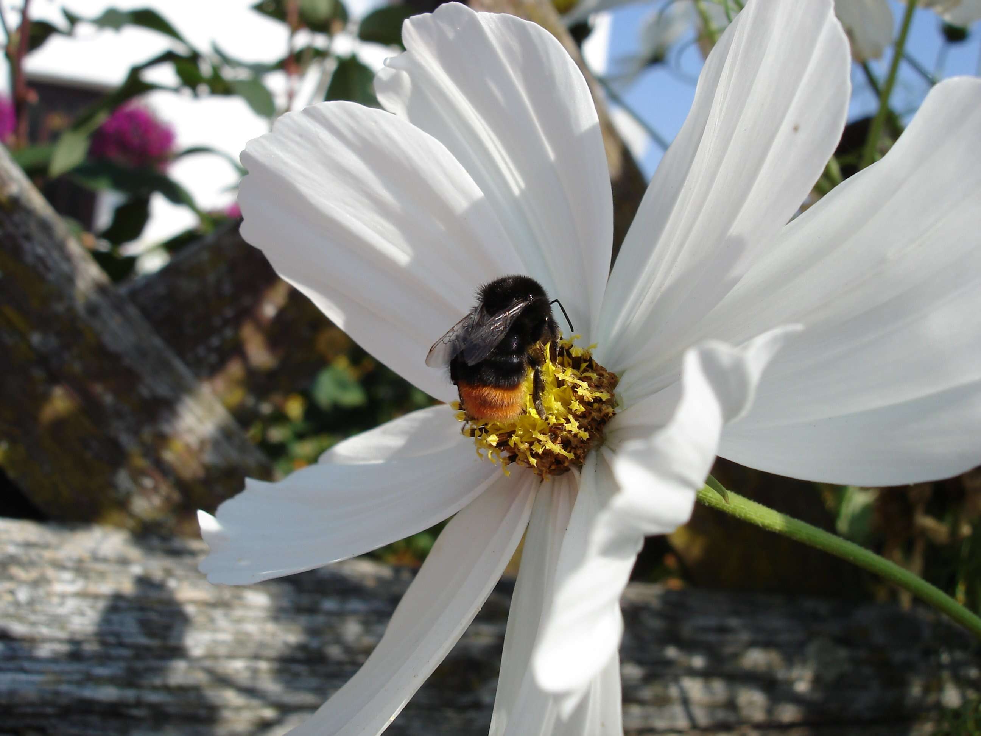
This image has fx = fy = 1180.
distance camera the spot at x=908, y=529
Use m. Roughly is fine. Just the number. 0.16
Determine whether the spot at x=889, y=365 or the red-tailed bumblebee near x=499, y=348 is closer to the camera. spot at x=889, y=365
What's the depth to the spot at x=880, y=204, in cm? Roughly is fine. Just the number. 9
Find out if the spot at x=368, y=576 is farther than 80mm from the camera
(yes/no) Yes.
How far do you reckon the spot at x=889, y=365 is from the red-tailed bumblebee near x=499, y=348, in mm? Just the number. 36
